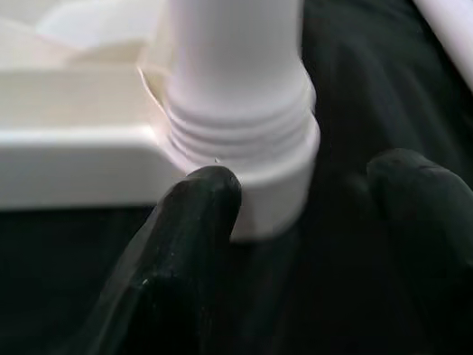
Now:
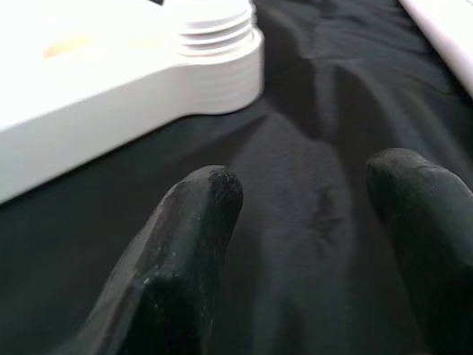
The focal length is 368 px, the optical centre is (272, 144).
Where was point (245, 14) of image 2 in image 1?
moved
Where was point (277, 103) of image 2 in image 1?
hidden
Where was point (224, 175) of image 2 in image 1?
on the gripper
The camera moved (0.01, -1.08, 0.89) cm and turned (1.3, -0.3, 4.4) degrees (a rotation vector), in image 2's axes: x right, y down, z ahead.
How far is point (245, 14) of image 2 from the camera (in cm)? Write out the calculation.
Same point in image 1: it moved, so can't triangulate
Estimated depth ≈ 17.9 cm
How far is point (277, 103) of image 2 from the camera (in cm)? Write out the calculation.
Same point in image 1: hidden, so can't triangulate
Estimated depth ≈ 21.2 cm
